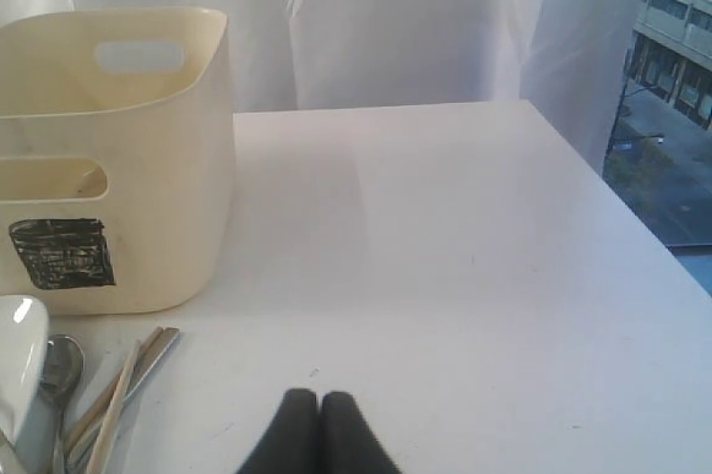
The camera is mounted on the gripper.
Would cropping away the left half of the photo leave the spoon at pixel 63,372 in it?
no
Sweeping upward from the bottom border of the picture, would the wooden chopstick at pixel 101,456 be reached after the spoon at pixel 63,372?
no
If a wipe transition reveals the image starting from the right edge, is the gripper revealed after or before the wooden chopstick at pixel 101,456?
before
